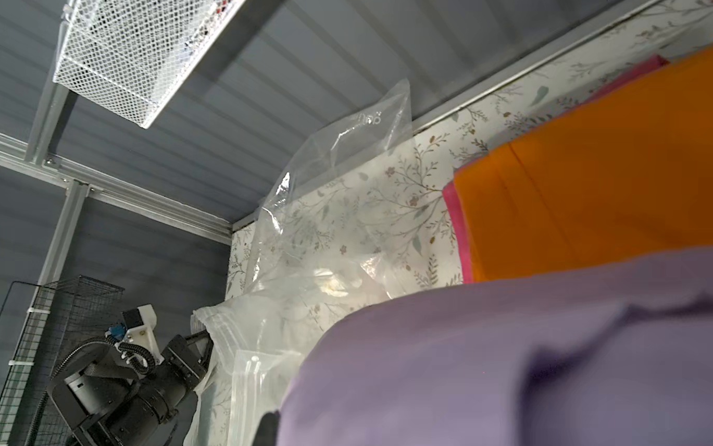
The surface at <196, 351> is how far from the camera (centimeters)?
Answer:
46.3 centimeters
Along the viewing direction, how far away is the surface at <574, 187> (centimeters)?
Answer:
35.1 centimeters
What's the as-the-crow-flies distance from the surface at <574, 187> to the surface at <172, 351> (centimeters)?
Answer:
48.5 centimeters
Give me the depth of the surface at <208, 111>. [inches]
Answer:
22.8 inches
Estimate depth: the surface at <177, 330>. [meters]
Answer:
0.773 meters
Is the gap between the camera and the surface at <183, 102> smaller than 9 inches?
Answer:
nope
